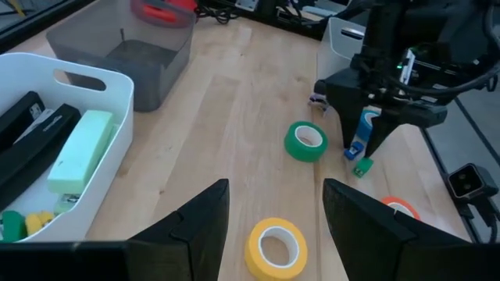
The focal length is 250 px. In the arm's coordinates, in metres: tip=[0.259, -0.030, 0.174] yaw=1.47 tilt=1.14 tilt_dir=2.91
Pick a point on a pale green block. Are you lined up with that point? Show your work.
Pale green block: pixel (86, 145)
Where the gripper would land if lowered straight down: below the image
Gap right in the image ≈ -0.147 m
Gap up in the image ≈ 0.110 m
Image right, in the arm's axes = (cos(yaw), sin(yaw)) = (cos(1.47), sin(1.47)) = (0.101, 0.995)
Image up, in the arm's axes = (-sin(yaw), cos(yaw)) = (-0.995, 0.101)
Move = gap right · image right + gap up · image up = -0.147 · (0.101, 0.995) + 0.110 · (-0.995, 0.101) = (-0.124, -0.135) m
New position = tip + move = (0.259, -0.030) + (-0.124, -0.135) = (0.135, -0.165) m
Distance to move = √((-0.124)² + (-0.135)²) = 0.183 m
Lined up (within 0.02 m)? 0.183 ≥ 0.02, so no
